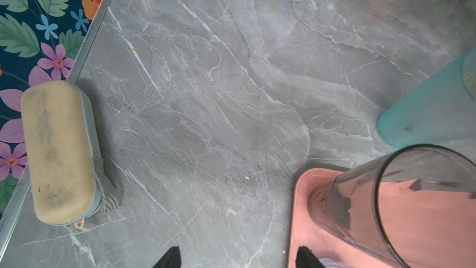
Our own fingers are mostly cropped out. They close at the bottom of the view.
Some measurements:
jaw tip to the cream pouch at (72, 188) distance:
9 inches
